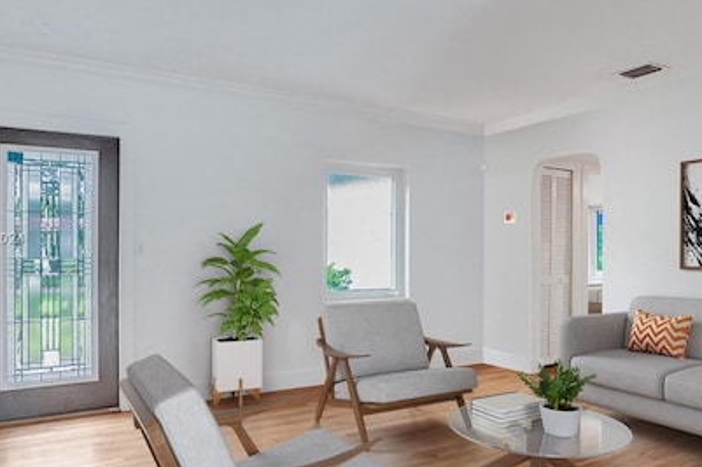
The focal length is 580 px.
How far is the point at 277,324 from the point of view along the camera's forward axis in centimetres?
527

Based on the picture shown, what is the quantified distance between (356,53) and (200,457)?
10.5 feet

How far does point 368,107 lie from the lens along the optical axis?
5.73 meters

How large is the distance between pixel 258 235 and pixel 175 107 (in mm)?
1285

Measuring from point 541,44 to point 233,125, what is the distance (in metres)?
2.62

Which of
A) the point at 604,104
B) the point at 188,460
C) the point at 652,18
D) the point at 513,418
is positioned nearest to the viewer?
the point at 188,460

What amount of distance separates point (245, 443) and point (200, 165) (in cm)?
298

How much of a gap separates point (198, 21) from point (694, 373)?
3879 millimetres

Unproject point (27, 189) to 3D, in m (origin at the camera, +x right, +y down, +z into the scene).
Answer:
(-2.41, -0.33, 4.35)

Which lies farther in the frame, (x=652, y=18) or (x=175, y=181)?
(x=175, y=181)

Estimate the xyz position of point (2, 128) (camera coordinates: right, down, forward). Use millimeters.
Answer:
(-2537, -765, 4268)

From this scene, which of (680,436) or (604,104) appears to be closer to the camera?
(680,436)

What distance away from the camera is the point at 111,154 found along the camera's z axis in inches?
182

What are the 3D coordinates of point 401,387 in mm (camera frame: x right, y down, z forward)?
(337, 1016, 3793)

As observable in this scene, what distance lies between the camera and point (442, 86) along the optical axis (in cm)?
506

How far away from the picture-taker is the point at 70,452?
146 inches

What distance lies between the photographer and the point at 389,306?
4493 mm

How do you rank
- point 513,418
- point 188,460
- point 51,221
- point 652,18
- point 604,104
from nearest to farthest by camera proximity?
point 188,460 < point 513,418 < point 652,18 < point 51,221 < point 604,104

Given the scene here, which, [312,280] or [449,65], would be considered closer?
[449,65]

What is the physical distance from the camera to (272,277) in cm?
521

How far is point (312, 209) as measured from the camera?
548cm

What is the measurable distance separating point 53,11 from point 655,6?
11.8 feet

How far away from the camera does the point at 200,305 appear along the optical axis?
192 inches
